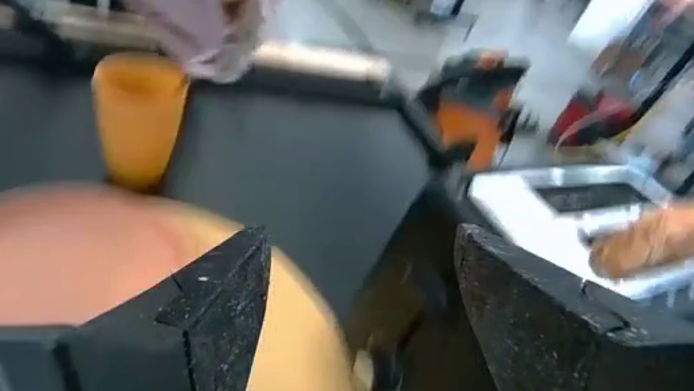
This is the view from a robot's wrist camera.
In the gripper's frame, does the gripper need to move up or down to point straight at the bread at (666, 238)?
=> Shift down.
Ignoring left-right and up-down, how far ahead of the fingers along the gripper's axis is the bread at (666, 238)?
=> It's 0.133 m.
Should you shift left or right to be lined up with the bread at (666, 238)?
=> Right.
